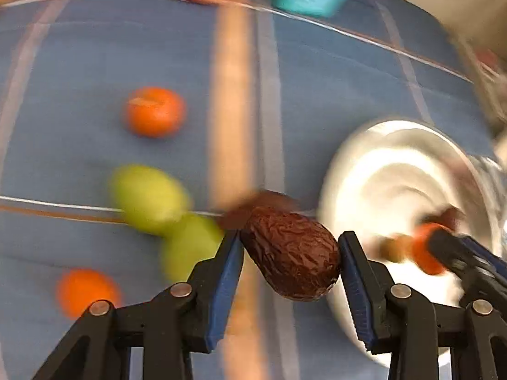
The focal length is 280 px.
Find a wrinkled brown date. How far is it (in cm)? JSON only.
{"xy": [296, 255], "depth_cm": 9.9}
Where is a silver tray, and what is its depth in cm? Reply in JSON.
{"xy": [395, 172], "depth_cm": 27.0}
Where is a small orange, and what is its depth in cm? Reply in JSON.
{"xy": [156, 112], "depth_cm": 17.9}
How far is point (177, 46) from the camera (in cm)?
22.7
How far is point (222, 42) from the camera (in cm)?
24.5
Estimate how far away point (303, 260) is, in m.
0.098
